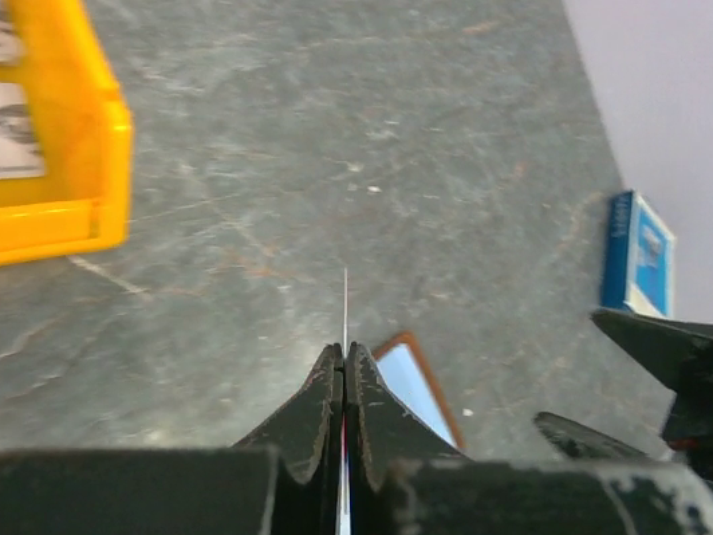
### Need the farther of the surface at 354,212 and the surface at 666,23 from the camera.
the surface at 666,23

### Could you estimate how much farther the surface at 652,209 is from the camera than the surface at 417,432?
about 63.4 cm

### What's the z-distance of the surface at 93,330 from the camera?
about 27.9 cm

